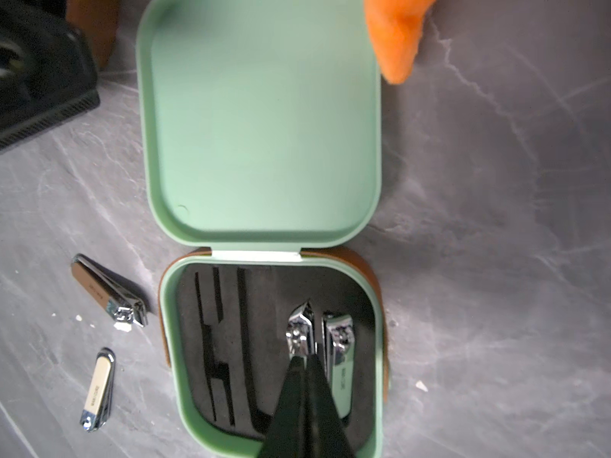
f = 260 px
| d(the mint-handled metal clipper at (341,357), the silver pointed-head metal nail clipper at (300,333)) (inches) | 0.8 |
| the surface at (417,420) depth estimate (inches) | 5.3 |
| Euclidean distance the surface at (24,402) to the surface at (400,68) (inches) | 13.0 |
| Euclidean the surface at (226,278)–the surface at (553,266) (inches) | 5.6 |
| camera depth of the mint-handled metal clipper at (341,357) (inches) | 4.7 |
